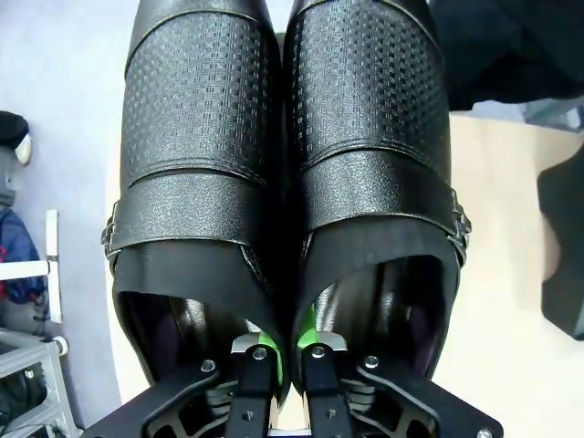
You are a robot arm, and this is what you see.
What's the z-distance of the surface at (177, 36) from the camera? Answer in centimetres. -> Around 11.3 centimeters
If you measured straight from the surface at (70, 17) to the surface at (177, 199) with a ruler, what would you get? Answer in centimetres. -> Around 201.9 centimeters
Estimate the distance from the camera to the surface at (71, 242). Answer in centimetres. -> Around 119.9 centimeters
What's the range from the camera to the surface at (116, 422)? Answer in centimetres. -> Around 7.3 centimeters
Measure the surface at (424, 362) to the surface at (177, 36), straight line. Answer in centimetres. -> Around 16.7 centimeters
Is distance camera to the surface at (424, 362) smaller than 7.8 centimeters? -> No
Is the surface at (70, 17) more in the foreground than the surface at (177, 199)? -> No
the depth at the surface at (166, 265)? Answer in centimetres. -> Around 9.5 centimeters
